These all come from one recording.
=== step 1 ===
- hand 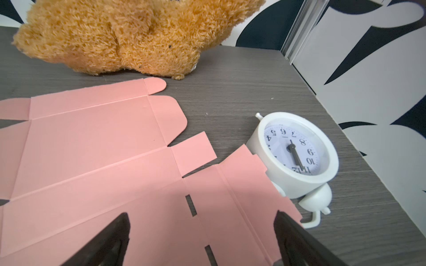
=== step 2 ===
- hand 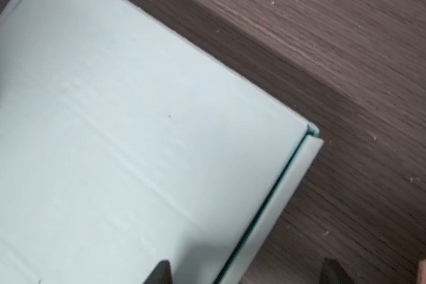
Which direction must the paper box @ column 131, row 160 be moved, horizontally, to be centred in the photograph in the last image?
right
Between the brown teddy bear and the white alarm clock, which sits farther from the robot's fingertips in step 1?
brown teddy bear
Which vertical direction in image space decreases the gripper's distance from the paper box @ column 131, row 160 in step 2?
up
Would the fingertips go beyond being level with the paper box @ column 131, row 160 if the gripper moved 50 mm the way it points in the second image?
yes
